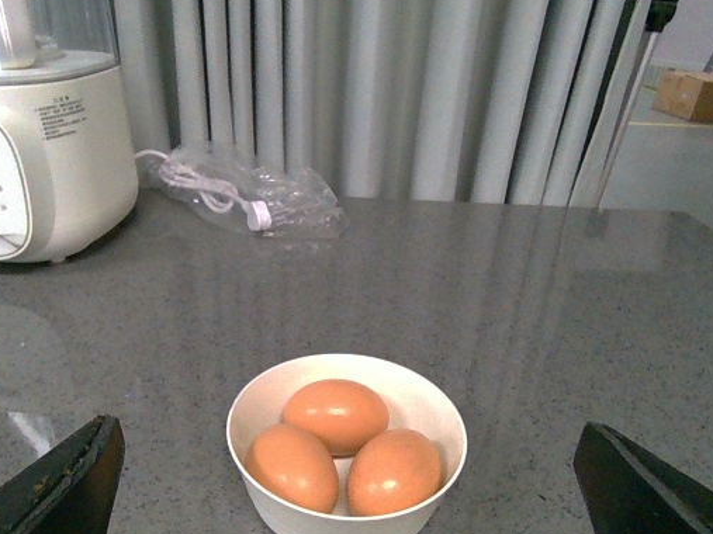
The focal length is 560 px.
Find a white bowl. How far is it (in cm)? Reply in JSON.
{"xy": [421, 406], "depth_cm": 30.8}
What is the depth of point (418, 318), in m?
0.46
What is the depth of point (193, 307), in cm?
47.4
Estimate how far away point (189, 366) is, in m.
0.40
